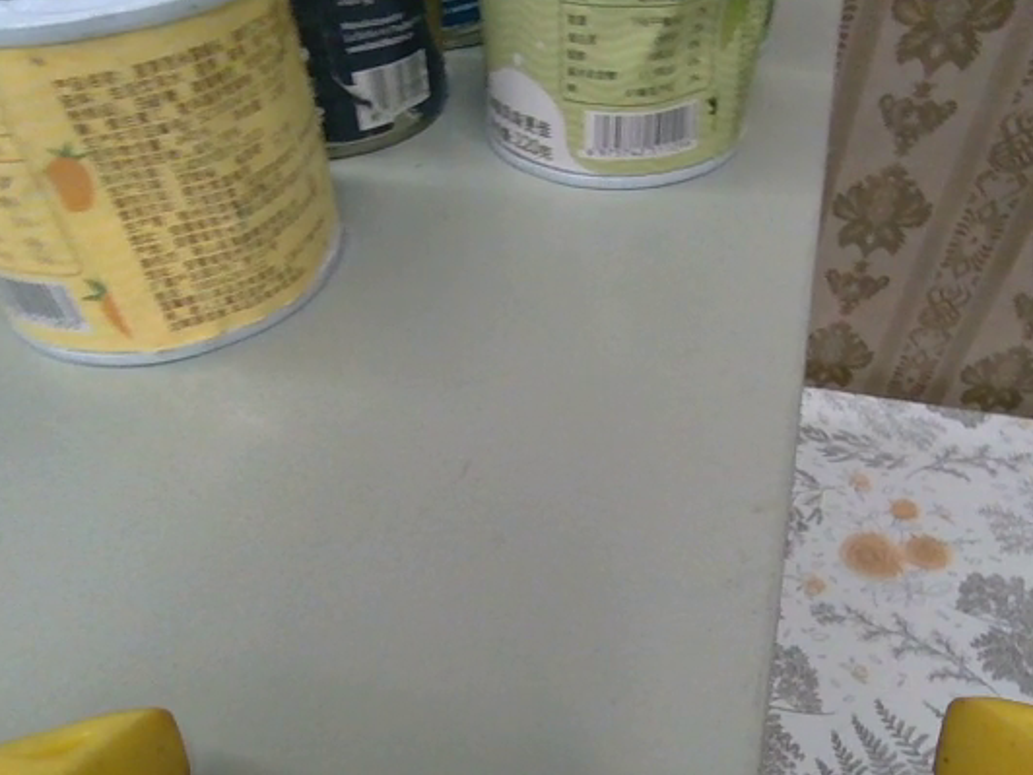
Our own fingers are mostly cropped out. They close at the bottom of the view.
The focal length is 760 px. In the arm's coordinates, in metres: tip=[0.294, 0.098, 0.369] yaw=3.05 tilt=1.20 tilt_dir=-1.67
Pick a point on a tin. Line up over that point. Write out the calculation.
Tin: pixel (127, 162)
Where the gripper would land: (562, 763)
Offset right in the picture ~ -0.071 m
Offset up in the picture ~ 0.085 m
Picture right, in the arm's axes = (cos(yaw), sin(yaw)) = (cos(3.05), sin(3.05)) = (-0.996, 0.091)
Picture up, in the arm's axes = (-sin(yaw), cos(yaw)) = (-0.091, -0.996)
Move = offset right * picture right + offset up * picture up = -0.071 * (-0.996, 0.091) + 0.085 * (-0.091, -0.996) = (0.063, -0.091) m
New position = tip + move = (0.294, 0.098) + (0.063, -0.091) = (0.357, 0.007) m
Length of the move = sqrt(0.063**2 + (-0.091)**2) = 0.111 m
Lined up to begin with (within 0.02 m)? 0.111 >= 0.02, so no
